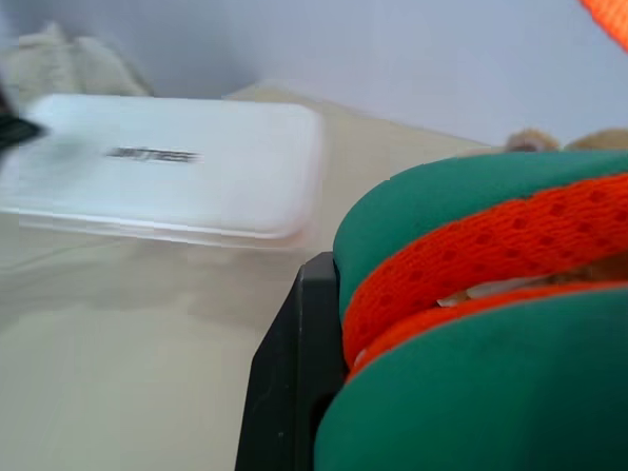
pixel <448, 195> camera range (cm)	7
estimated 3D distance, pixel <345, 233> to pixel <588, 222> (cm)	4
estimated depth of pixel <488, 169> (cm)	7
